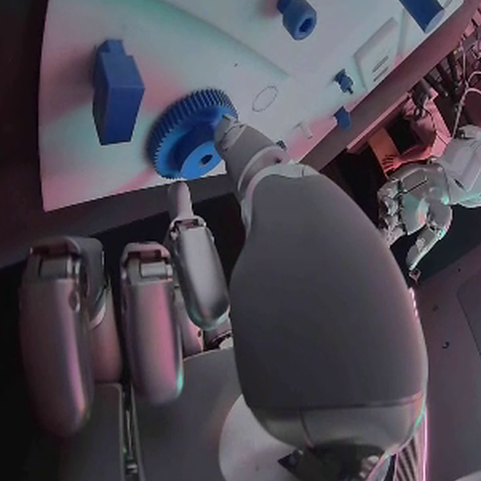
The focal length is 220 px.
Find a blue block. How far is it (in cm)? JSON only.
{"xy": [117, 90], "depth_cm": 5.4}
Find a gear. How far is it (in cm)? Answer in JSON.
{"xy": [190, 136], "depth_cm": 11.8}
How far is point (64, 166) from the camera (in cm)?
9.0
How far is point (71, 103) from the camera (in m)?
0.07
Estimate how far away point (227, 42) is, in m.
0.09
